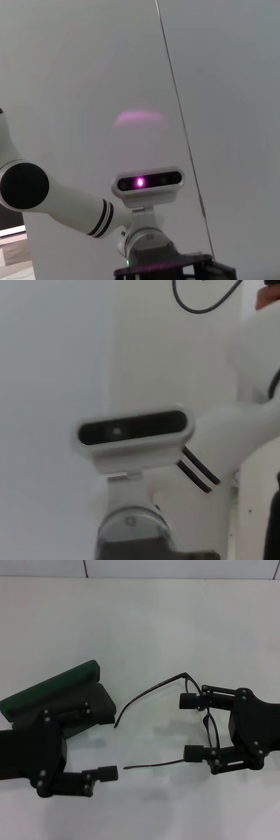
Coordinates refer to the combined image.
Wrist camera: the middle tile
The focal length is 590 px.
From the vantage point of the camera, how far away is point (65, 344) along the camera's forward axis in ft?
2.854

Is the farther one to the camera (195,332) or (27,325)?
(195,332)

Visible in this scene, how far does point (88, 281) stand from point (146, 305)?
1077 millimetres

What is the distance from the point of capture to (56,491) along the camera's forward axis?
2.871 feet

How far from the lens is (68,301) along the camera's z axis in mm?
867

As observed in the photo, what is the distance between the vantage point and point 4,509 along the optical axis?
873mm

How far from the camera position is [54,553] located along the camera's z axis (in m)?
0.871

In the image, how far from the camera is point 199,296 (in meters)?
1.893

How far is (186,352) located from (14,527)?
116.6cm

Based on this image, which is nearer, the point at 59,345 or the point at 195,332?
the point at 59,345

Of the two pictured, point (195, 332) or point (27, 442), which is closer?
point (27, 442)

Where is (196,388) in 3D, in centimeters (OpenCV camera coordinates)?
(17.9, -10.0, 193.2)

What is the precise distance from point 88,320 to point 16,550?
35.6cm

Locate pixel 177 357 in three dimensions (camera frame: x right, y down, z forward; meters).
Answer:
(0.120, -0.200, 1.921)

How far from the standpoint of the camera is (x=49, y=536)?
34.41 inches

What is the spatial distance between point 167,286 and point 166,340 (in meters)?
0.176

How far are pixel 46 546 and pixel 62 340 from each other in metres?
0.306

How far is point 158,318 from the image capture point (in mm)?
1927

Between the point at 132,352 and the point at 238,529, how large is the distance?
0.633m

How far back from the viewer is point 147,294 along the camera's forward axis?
6.317 feet

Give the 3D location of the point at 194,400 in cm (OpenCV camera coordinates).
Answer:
(17.3, -6.3, 193.5)
